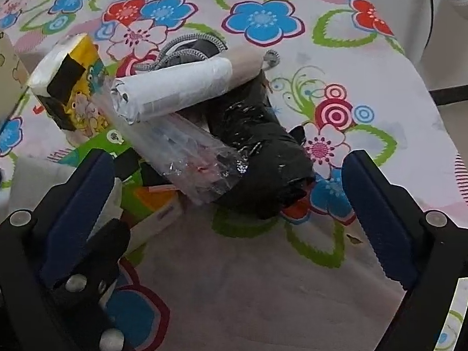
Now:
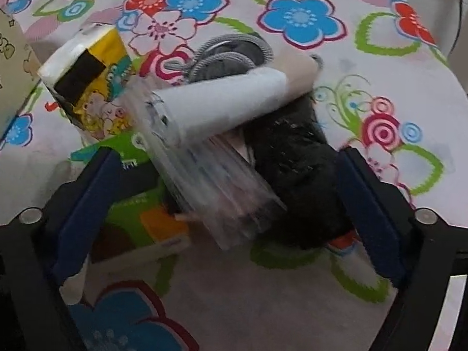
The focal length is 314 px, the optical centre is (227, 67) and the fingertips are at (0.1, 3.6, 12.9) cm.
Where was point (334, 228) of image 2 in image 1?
[284, 196]
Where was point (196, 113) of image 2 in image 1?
[152, 92]
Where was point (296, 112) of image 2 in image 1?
[247, 97]
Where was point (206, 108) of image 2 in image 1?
[161, 88]
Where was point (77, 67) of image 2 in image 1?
[61, 72]
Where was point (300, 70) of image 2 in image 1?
[247, 57]
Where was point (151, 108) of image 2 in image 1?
[116, 93]
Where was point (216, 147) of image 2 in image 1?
[179, 126]
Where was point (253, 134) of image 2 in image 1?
[211, 118]
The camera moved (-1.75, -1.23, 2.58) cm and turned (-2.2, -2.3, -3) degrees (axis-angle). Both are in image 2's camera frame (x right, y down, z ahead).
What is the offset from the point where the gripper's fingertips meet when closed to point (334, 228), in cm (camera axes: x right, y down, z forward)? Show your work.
In image 1: (284, 196)
Lens distortion: too large to triangulate
Depth ≈ 11.6 cm
Right of the camera ≈ 4.6 cm
Down from the camera ≈ 6.9 cm
Offset = (right, down, depth) − fingertips = (4.6, 6.9, 11.6) − (0.1, 3.6, 12.9) = (4.5, 3.3, -1.3) cm
Between the fingers? no
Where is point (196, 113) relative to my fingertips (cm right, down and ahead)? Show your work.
In image 1: (152, 92)
Lens distortion: small
Without the rotation = (152, 92) rotated by (2.2, 2.3, 3) degrees = (164, 76)
Parallax in y = 76 − 113 = -37 px
Pixels from centre = 76 − 67 = 9 px
Depth = (focal length × move down − pixels from centre × move ahead) ÷ parallax = (314 × (-1.23) − 9 × 2.58) ÷ (-37) = (-386.22 − 23.22) ÷ (-37) = -409.44 ÷ (-37) = 11.1 cm
Right of the camera = (x − centre x) × depth ÷ focal length = (196 − 227) × 11.1 ÷ 314 = -1.1 cm
Down from the camera = (y − centre y) × depth ÷ focal length = (113 − 67) × 11.1 ÷ 314 = 1.6 cm
Offset = (right, down, depth) − fingertips = (-1.1, 1.6, 11.1) − (0.1, 3.6, 12.9) = (-1.2, -2.0, -1.8) cm
Between the fingers? no
